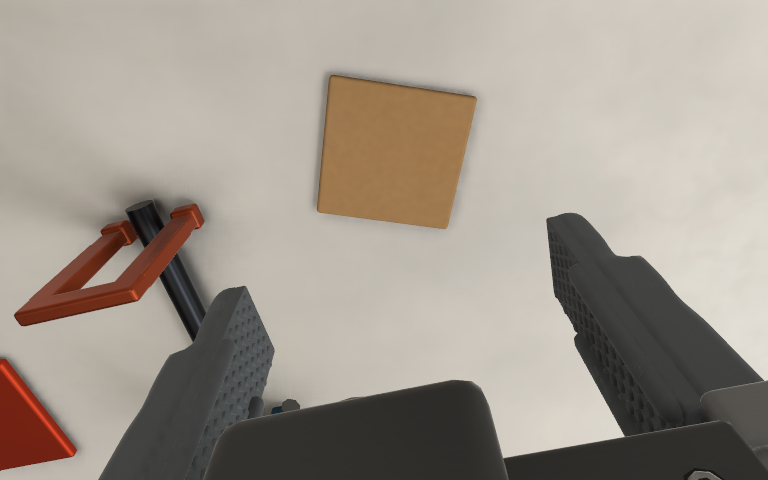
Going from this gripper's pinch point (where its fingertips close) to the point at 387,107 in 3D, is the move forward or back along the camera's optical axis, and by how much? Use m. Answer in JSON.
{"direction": "forward", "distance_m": 0.105}

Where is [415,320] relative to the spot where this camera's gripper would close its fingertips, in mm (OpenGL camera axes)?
(16, -39, -177)

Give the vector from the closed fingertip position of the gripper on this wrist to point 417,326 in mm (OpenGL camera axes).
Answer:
(18, -44, -179)

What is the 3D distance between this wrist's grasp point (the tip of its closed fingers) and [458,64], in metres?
0.151

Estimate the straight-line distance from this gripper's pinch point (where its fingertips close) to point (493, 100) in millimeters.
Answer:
152

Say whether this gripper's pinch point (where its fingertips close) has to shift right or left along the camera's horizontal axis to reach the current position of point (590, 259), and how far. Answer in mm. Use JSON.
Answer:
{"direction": "right", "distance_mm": 46}

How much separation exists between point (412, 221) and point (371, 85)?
0.083 meters

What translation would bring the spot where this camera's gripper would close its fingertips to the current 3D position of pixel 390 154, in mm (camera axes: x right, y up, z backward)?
(-2, 64, -117)

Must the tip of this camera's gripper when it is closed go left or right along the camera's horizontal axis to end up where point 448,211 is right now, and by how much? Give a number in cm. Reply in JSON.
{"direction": "right", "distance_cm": 3.3}

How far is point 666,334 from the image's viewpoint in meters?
0.093

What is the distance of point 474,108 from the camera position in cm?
26.4

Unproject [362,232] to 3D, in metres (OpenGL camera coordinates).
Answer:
(-0.013, 0.005, -0.303)

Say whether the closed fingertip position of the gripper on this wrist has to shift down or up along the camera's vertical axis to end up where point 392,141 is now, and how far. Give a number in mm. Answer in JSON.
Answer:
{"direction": "up", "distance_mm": 70}

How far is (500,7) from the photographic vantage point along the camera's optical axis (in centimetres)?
24.5

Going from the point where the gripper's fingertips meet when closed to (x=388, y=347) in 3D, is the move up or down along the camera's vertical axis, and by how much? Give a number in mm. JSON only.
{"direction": "down", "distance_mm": 60}

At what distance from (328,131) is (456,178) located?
7.7 cm

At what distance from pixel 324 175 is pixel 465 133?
3.26 inches

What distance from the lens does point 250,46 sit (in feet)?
0.829

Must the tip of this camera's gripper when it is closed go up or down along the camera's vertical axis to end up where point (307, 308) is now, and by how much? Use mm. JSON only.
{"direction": "down", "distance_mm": 31}

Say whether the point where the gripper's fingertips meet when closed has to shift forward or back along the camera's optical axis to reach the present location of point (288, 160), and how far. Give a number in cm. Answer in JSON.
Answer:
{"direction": "forward", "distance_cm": 12.4}
